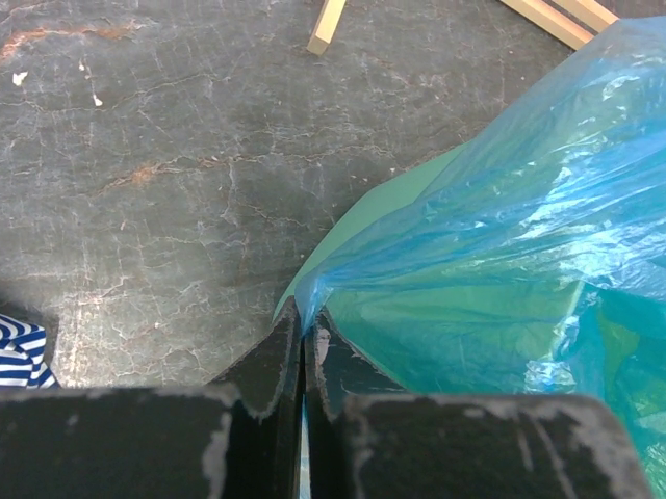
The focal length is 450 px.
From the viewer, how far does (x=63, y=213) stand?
0.939 feet

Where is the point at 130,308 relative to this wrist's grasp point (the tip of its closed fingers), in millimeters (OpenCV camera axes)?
(-128, 21, 150)

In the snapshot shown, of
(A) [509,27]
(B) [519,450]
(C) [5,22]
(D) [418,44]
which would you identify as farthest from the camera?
(A) [509,27]

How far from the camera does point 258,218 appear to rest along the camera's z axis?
1.091 feet

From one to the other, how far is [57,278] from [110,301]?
36mm

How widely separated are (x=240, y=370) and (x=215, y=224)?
24.8 cm

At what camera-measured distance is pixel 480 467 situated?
0.030 metres

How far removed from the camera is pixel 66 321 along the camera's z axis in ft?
0.934

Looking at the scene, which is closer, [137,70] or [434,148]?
[137,70]

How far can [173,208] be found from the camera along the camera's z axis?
0.311 m

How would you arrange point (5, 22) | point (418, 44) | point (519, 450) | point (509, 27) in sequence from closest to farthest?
1. point (519, 450)
2. point (5, 22)
3. point (418, 44)
4. point (509, 27)

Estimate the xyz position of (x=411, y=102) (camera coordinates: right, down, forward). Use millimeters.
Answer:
(65, -124, 382)

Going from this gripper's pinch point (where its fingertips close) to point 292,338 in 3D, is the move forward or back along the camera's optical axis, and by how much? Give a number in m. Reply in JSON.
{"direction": "back", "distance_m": 0.043}

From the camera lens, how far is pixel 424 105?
386 mm

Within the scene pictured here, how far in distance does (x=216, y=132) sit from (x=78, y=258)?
129 millimetres

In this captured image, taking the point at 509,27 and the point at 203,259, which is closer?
the point at 203,259

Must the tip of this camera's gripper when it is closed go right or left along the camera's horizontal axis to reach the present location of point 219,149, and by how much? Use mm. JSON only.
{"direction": "left", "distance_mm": 73}

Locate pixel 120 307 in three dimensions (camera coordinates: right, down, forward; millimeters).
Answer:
(-144, 39, 297)

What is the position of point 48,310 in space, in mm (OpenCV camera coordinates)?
(-185, 40, 281)

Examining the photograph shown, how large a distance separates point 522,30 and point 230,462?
0.486 meters

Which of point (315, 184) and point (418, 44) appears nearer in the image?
point (315, 184)

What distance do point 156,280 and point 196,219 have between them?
0.165ft

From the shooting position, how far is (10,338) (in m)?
0.257

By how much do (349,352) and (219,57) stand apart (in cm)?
29.5

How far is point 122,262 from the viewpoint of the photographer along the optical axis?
0.298 metres

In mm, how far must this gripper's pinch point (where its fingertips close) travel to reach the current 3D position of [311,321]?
30

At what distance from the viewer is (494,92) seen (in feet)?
1.354
